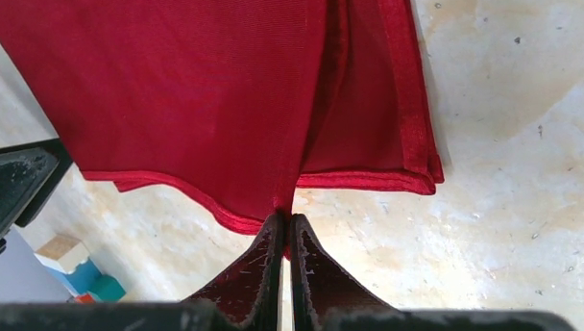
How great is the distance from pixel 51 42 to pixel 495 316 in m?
0.275

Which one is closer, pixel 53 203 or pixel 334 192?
pixel 334 192

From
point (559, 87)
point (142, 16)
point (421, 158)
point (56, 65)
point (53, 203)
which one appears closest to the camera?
point (559, 87)

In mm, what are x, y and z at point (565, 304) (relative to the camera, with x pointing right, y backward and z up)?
(104, -155, -53)

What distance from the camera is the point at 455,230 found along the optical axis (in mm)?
163

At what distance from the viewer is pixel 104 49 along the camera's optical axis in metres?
0.218

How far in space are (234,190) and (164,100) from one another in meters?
0.058

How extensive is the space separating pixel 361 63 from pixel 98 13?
0.142m

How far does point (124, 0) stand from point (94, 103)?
3.35 inches

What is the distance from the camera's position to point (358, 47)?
0.136m

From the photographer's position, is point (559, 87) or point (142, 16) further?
point (142, 16)

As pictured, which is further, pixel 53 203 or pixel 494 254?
pixel 53 203

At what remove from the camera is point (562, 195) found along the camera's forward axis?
13.1cm

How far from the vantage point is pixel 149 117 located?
0.751 feet

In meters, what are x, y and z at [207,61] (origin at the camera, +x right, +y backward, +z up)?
(-0.036, -0.179, 0.045)

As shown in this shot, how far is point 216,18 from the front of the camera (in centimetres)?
16.3

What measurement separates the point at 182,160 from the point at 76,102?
86mm

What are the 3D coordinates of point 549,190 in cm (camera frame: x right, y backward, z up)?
(8.4, -13.3, -0.8)

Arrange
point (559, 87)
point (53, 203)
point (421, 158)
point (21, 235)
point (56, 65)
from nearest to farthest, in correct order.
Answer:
point (559, 87) < point (421, 158) < point (56, 65) < point (53, 203) < point (21, 235)

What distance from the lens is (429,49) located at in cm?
12.8

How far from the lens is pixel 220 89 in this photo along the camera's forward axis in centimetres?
18.6

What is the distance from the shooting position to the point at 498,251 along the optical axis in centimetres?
15.8
